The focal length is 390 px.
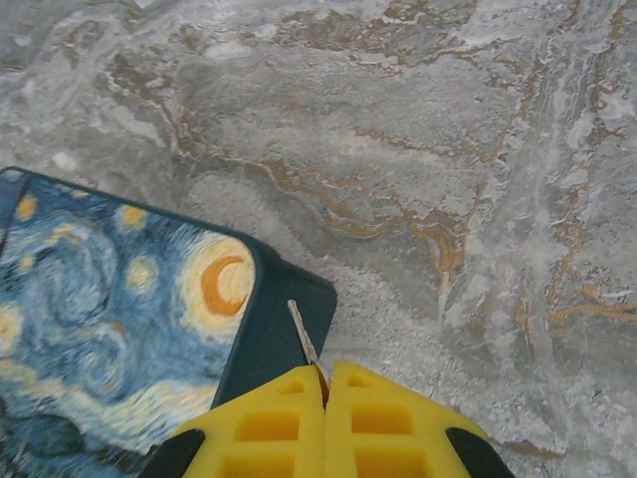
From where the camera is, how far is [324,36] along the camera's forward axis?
9.30 inches

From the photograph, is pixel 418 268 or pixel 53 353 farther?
pixel 418 268

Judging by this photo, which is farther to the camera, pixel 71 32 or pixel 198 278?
pixel 71 32

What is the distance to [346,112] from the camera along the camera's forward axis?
216 mm

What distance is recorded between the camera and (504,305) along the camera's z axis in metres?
0.162

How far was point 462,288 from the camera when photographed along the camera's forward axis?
0.170 m

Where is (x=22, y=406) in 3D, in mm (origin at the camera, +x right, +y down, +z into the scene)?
(-114, 64, 147)

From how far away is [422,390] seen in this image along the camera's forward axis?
166 mm

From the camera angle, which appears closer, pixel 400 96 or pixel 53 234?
pixel 53 234

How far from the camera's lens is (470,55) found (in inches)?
7.75

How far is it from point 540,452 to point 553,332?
45mm

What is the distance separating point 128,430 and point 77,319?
0.161ft

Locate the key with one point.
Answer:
[301,334]

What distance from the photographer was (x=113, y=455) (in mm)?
126

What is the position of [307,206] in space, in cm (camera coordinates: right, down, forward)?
(-0.7, -1.8, 21.0)

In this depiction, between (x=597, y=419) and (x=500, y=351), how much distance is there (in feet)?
0.127

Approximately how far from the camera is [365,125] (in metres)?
0.209

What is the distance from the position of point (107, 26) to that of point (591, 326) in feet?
1.319
